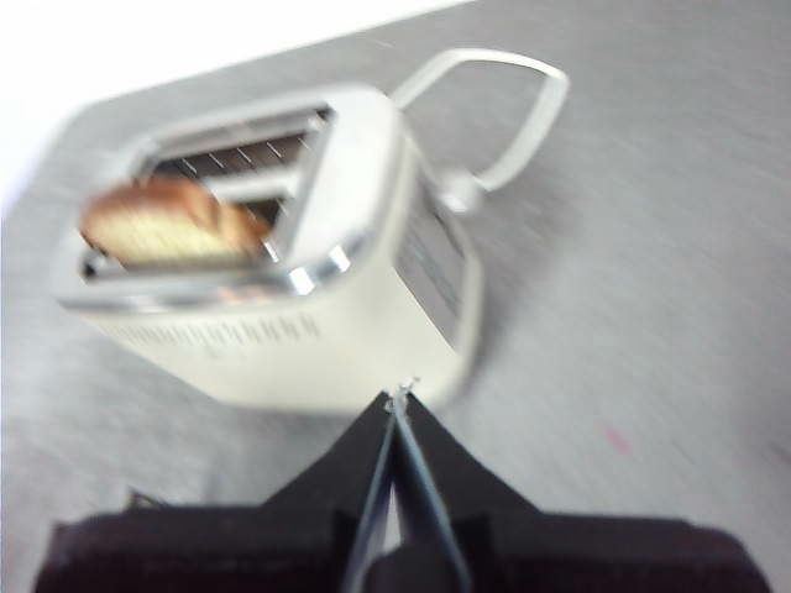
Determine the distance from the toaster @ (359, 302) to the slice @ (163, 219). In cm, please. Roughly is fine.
11 centimeters
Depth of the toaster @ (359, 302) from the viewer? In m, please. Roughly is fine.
0.30 meters
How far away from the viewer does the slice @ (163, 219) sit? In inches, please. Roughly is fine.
11 inches
